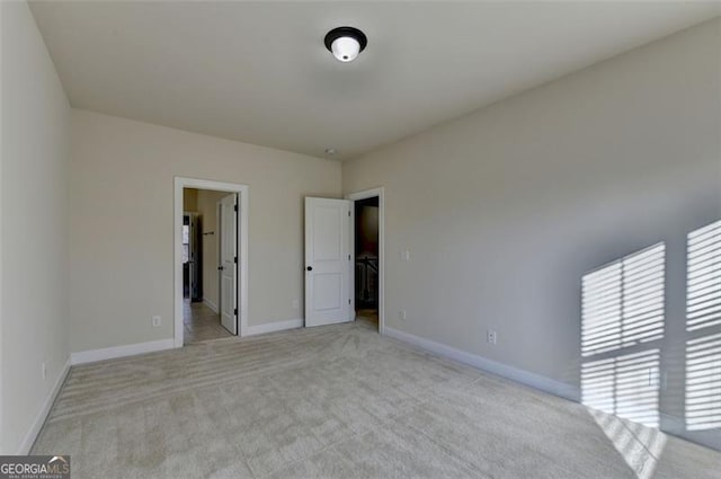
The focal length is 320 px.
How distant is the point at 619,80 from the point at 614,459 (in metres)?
2.56

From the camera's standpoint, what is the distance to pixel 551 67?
253cm

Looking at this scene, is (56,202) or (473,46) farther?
(56,202)

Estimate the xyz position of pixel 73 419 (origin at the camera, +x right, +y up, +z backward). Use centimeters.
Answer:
(-204, -128, -227)

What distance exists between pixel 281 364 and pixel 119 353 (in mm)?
1838

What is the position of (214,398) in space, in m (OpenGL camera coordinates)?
(-1.19, -1.30, -2.61)

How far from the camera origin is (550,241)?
2764 mm

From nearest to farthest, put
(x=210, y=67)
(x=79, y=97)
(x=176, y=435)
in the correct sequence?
(x=176, y=435), (x=210, y=67), (x=79, y=97)

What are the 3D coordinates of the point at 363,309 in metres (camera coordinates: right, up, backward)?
(0.06, -1.40, -6.39)

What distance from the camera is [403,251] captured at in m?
4.23

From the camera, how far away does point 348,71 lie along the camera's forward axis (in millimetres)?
2592

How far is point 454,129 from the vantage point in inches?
140

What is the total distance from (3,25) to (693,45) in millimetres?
3956

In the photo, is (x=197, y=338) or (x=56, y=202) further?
(x=197, y=338)

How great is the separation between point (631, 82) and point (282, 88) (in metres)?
2.75

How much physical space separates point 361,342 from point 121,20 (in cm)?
374

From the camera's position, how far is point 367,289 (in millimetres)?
6816

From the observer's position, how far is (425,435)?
2100mm

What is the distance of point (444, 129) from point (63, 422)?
4.23m

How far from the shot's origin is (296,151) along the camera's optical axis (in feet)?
15.8

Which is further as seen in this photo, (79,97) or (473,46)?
(79,97)

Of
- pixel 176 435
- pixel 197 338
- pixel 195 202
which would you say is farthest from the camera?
pixel 195 202

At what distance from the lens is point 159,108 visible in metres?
3.29
